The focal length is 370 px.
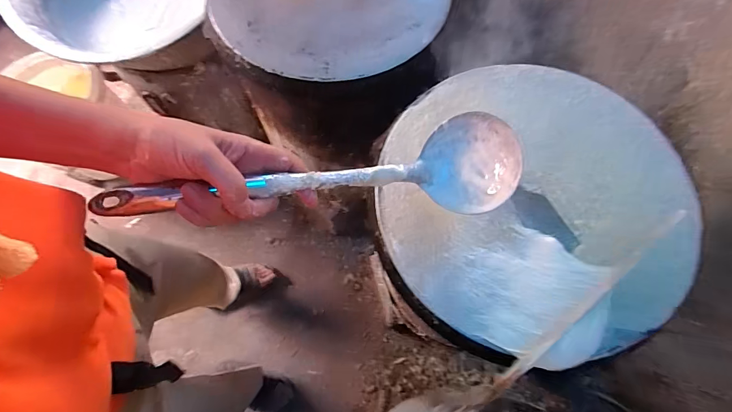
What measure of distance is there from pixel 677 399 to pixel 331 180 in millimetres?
891

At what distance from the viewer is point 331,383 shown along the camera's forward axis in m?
1.138

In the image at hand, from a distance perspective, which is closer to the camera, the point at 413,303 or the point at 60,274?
the point at 60,274

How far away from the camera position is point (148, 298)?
22.25 inches

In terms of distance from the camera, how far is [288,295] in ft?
4.119

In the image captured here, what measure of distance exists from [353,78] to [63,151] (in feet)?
1.153

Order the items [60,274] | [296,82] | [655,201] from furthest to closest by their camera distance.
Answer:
1. [296,82]
2. [655,201]
3. [60,274]

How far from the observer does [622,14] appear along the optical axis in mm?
875

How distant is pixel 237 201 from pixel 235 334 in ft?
3.505

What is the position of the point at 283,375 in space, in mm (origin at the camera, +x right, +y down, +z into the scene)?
(-256, 523, 1155)

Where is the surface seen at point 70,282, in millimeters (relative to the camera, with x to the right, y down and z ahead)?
(-202, 52, 255)

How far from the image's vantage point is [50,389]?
0.720 ft

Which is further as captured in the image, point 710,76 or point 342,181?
point 710,76

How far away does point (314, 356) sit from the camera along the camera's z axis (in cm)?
118.0

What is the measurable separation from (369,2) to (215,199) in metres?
0.425

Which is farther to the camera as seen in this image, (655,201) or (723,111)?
(723,111)

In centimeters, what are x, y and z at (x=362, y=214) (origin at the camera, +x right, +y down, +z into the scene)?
(-1.1, 3.0, 128.7)

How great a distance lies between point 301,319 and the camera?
122.9 centimetres

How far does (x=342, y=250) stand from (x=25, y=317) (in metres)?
1.087

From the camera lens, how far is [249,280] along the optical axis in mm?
1224

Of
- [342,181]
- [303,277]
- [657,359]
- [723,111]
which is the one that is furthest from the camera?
[303,277]

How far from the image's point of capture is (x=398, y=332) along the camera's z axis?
1.195 m

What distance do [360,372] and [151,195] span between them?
1021 millimetres
